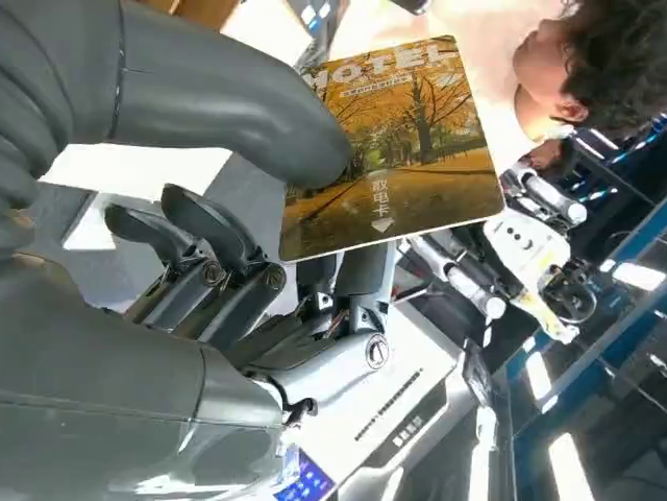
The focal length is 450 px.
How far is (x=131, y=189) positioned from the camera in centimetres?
58.0

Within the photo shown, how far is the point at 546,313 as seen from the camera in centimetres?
195.1

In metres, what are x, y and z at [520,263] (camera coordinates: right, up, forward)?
(0.824, -0.058, 1.959)

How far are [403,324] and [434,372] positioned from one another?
37.80 inches

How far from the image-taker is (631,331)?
3.836 m

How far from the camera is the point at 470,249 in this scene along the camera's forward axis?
2.130m

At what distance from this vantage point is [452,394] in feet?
23.977

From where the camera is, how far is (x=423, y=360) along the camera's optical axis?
25.397 feet

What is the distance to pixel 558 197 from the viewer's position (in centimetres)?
206.1

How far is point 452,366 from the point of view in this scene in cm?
755.4

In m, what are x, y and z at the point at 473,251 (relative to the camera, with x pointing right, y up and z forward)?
(0.665, -0.003, 2.121)

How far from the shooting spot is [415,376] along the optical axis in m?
7.748

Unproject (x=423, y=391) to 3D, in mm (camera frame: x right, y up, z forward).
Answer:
(1545, -2416, 7645)
